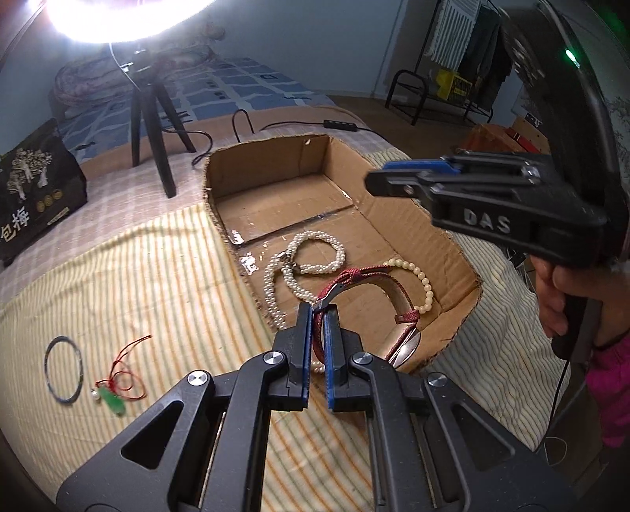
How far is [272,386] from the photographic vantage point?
7.0 cm

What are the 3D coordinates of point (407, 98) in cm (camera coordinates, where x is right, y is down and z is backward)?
(88.8, -144.6, -189.4)

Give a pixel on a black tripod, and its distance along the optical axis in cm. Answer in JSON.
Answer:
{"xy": [151, 122], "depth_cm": 22.0}

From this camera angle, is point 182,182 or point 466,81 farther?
point 466,81

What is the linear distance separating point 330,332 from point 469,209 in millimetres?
76

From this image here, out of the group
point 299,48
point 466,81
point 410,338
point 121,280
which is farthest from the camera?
point 466,81

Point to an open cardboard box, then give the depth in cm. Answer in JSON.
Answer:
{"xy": [275, 184], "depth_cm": 29.6}

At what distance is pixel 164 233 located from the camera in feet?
0.74

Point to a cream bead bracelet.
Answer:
[421,284]

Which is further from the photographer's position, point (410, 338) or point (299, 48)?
point (299, 48)

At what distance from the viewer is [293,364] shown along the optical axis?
7.6cm

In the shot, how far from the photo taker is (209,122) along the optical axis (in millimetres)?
405

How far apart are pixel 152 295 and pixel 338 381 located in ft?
0.65

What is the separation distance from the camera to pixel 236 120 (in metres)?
0.42

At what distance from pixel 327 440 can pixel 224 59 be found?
5.251ft

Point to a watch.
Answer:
[365,284]

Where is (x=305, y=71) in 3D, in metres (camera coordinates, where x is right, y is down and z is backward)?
(-0.073, -1.262, -1.395)

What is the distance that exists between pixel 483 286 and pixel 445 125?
213.3cm

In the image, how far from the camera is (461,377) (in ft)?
0.61

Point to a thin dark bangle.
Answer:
[63,370]

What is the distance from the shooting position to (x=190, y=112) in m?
0.47

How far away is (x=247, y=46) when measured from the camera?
3.499 feet

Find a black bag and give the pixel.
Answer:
(31, 189)
